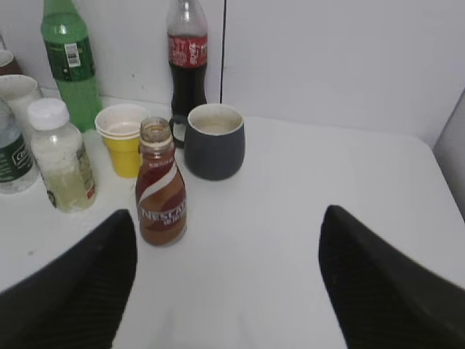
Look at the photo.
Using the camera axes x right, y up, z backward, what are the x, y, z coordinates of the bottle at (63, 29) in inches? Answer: -9.0, 6.9, -18.9
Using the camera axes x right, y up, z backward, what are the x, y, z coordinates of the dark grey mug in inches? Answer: -0.5, 1.2, -18.3
